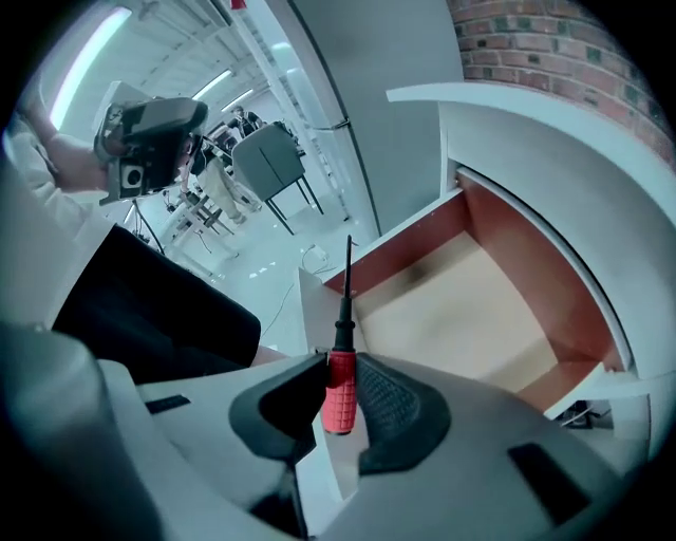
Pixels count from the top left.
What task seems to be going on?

Moving a screwdriver into or out of a drawer.

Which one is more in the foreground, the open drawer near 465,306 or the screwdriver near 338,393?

The screwdriver is nearer.

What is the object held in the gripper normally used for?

It is normally used for turning screws.

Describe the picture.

A gripper holds a red and black screwdriver beside an open, empty drawer, with people and a chair in the background of a bright room.

